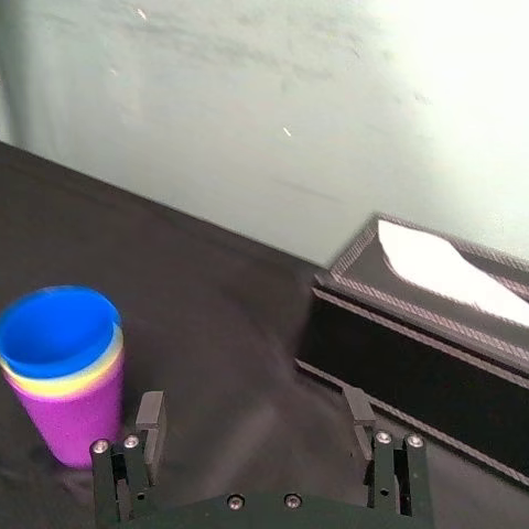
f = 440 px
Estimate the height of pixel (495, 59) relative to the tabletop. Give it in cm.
It's 19.2 cm up.
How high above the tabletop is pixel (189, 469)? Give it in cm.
Its height is 0.0 cm.
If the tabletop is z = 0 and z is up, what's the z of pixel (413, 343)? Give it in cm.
It's 7.9 cm up.
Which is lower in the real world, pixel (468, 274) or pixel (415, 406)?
It's pixel (415, 406).
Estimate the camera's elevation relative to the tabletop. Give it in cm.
It's 27.4 cm up.
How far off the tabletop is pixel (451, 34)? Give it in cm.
Its height is 21.1 cm.
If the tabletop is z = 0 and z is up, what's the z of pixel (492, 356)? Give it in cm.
It's 9.4 cm up.
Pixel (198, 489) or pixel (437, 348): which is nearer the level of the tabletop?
Pixel (198, 489) is lower.
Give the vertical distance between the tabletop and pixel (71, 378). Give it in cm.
It's 9.3 cm up.
